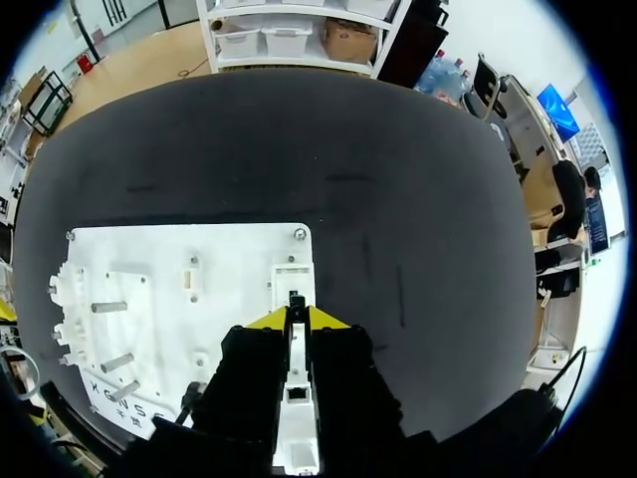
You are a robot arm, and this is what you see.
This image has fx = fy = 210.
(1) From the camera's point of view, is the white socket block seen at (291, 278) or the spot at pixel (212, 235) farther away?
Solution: The spot at pixel (212, 235).
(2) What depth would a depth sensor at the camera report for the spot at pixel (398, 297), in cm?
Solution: Approximately 16.9 centimetres.
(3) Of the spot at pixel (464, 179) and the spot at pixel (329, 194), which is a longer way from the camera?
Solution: The spot at pixel (464, 179).
